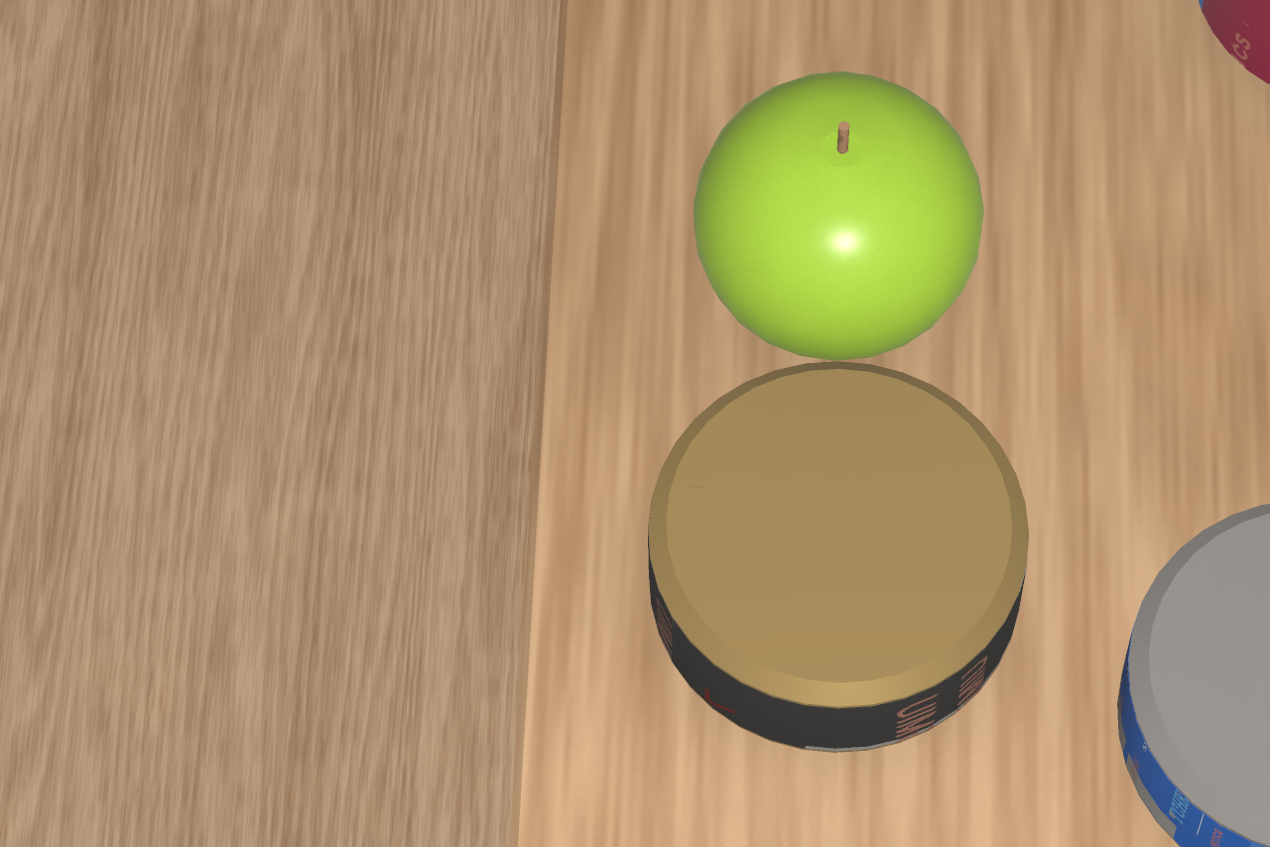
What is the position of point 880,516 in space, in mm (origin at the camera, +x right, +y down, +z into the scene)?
(55, 21, 911)

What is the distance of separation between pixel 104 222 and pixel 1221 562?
41.17 inches

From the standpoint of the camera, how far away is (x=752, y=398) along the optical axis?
925mm

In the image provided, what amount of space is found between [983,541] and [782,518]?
0.045m

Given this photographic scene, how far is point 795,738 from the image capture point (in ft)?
3.002

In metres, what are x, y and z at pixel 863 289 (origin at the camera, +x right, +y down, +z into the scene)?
(0.052, -0.030, 0.922)

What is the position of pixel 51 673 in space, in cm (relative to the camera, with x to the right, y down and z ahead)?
(-25.3, 10.9, 177.5)

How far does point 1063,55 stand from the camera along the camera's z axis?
3.296 ft

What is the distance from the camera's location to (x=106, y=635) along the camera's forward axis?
1.783m

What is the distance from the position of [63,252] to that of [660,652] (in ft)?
3.211

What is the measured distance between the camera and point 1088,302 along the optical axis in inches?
38.35

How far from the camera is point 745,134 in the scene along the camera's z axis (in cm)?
93.3

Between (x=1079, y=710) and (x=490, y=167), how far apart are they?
38.93 inches

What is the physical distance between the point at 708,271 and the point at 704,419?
1.55 inches

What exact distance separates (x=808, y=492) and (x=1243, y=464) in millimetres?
111

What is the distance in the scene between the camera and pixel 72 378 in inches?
72.41

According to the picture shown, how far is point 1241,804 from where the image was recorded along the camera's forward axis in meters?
0.880

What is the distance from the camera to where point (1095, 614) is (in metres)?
0.938
